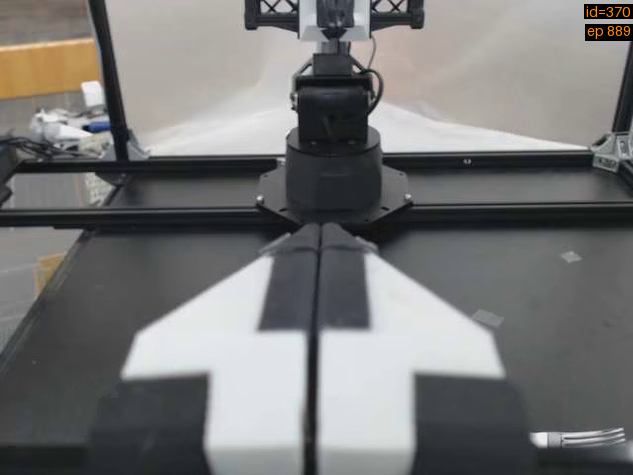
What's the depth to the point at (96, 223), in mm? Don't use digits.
eight hundred ten millimetres
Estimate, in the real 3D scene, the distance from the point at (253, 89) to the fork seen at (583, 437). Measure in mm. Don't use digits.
seven hundred fifty-two millimetres
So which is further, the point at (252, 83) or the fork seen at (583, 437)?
the point at (252, 83)
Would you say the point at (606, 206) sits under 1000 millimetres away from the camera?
yes
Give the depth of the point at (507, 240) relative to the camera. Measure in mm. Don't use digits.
seven hundred sixty-six millimetres
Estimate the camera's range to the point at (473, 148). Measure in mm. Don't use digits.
one thousand twenty-one millimetres
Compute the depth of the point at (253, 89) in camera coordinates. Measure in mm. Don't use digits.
one thousand thirty-nine millimetres
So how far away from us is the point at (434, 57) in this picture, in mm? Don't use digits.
one thousand fifty-four millimetres
